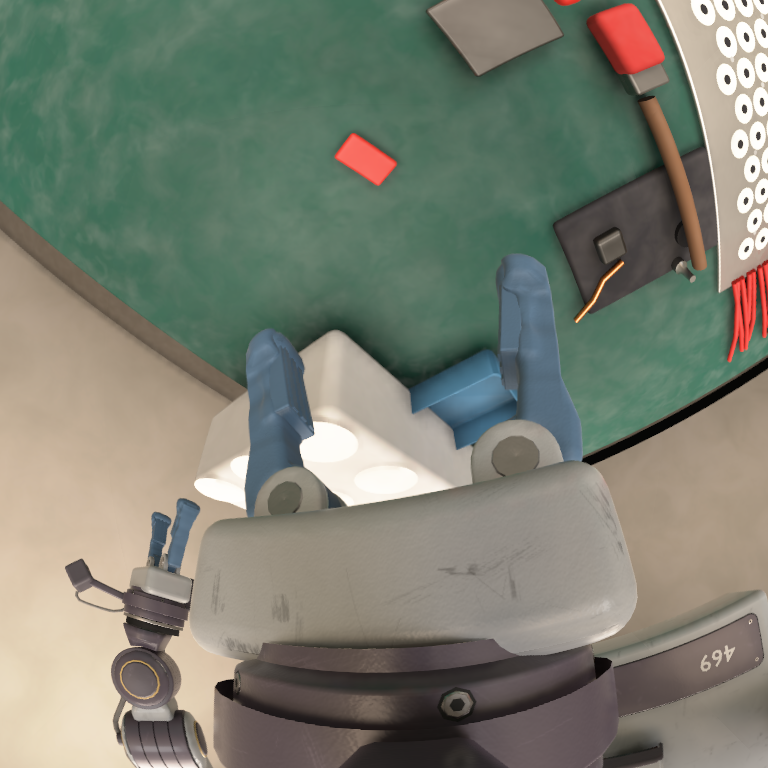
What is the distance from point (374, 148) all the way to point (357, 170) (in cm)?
2.5

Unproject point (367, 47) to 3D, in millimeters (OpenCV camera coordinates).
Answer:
(-13, -261, 189)

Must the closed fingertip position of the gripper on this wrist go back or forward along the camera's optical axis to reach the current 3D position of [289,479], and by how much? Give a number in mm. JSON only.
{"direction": "back", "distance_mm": 42}

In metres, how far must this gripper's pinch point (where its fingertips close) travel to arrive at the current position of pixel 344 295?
0.266

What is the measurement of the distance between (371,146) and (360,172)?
0.083 feet

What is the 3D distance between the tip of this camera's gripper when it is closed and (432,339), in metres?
0.310

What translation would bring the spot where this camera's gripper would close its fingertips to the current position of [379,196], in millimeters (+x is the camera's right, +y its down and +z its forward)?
(-6, -145, 171)

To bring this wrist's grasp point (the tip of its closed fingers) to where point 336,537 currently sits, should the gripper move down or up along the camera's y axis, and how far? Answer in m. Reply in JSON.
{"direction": "down", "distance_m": 0.047}

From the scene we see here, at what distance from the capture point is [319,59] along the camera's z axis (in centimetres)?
19.5

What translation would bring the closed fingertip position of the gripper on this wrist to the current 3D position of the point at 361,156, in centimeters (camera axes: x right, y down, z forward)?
(-2.1, -16.6, 13.6)

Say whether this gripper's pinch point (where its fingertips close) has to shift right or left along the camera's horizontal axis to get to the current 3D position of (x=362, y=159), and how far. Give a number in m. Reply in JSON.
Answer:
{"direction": "left", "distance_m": 0.020}

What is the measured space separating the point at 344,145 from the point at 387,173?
45 millimetres

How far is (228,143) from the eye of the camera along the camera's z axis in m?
0.242

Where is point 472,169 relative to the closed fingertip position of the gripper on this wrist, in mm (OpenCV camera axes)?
(76, -167, 151)

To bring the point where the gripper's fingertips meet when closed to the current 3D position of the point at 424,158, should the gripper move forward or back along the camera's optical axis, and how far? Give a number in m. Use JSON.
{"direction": "forward", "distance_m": 0.144}

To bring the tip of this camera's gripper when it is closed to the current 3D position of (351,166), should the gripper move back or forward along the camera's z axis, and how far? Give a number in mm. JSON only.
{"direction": "forward", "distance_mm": 142}

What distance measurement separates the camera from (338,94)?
0.721 ft

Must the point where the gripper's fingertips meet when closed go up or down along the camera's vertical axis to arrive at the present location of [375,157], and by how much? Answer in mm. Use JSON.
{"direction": "up", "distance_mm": 165}

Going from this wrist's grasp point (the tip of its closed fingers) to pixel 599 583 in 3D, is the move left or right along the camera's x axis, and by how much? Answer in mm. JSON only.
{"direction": "right", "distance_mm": 24}

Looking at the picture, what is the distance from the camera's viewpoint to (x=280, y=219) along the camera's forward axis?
0.304m
